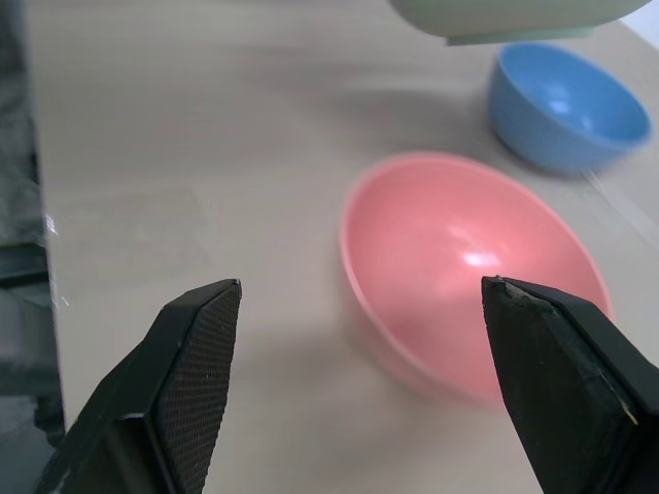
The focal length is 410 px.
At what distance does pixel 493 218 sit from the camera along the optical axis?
23.6cm

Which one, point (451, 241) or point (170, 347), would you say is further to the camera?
point (451, 241)

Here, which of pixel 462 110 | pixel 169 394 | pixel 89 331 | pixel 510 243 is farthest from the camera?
pixel 462 110

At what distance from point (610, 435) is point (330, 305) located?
0.156 m

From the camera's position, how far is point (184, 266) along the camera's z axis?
0.205 meters

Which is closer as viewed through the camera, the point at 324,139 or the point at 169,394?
the point at 169,394

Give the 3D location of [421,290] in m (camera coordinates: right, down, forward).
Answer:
(0.055, 0.025, 0.229)

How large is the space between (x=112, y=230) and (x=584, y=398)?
0.686 ft

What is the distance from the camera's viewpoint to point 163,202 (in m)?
0.223

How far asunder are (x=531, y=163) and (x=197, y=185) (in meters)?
0.251

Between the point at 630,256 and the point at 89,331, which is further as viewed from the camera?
the point at 630,256

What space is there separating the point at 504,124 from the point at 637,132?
110 mm

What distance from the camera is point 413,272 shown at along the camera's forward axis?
0.233 metres

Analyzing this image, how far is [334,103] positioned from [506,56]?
14.3cm

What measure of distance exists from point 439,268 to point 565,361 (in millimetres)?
176

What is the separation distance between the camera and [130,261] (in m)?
0.199

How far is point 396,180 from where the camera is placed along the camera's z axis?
0.206 meters

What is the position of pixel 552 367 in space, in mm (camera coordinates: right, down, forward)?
(40, 21, 70)

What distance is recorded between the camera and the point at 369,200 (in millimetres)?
199

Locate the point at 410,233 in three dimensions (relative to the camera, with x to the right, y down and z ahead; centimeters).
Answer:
(5.1, -0.8, 23.9)

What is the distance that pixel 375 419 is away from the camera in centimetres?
17.6

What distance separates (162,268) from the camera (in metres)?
0.202

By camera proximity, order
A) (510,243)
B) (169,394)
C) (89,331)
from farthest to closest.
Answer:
1. (510,243)
2. (89,331)
3. (169,394)
